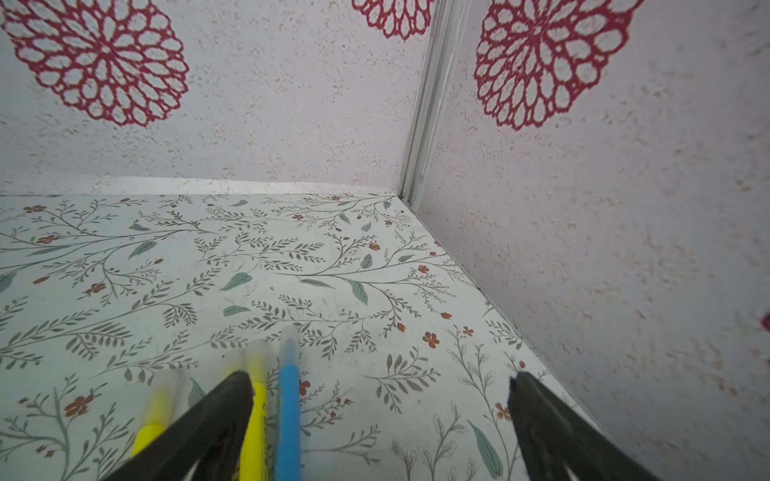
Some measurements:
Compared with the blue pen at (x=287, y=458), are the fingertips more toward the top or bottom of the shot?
top
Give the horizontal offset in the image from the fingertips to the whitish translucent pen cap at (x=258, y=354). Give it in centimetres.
left: 10 cm
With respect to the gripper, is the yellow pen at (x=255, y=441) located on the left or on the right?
left
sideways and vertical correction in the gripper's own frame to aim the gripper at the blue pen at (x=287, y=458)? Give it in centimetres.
left: 6 cm, then down: 10 cm
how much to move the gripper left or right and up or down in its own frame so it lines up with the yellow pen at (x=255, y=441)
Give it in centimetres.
left: 8 cm, then down: 9 cm
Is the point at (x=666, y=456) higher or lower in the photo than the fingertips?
lower
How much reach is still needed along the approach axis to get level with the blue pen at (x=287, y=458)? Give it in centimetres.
~3 cm
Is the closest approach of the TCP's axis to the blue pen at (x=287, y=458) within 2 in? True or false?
false
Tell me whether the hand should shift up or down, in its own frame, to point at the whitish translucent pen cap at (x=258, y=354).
down
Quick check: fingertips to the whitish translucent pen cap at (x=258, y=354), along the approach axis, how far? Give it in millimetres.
~89 mm
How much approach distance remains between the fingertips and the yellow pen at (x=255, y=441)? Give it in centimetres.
~3 cm
